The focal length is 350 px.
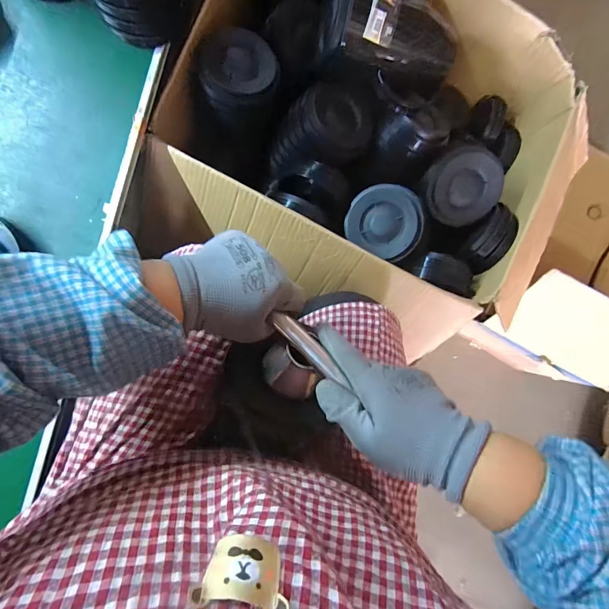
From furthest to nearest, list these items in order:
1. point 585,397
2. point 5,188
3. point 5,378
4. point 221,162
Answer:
point 585,397
point 221,162
point 5,188
point 5,378

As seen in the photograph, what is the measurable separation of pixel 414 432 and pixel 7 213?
0.53m

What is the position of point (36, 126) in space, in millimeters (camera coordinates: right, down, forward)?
(-337, -224, 442)

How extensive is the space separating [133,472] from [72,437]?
14.1cm

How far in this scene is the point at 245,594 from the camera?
161 millimetres

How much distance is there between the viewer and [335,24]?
0.48 meters

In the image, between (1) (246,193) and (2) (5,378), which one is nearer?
(2) (5,378)

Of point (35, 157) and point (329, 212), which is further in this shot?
point (329, 212)

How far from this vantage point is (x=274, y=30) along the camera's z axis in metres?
0.56

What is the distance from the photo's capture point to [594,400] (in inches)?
50.61

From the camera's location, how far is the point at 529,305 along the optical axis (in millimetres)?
1132

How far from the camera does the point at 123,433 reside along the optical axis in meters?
0.35

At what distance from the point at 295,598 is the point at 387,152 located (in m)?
0.59

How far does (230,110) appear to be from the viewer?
0.55 m

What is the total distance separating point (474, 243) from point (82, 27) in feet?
2.13

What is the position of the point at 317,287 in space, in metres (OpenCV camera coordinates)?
(0.023, -0.029, 0.596)

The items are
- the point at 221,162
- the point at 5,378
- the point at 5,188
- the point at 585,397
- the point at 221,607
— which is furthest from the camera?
the point at 585,397

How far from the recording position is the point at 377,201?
0.56 metres

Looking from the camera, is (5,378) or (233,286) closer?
(5,378)

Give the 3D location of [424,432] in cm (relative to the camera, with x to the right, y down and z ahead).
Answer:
(8.4, 9.0, 24.6)

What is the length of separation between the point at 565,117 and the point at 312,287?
0.51m

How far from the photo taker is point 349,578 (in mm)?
206

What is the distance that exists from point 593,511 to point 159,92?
2.045 ft
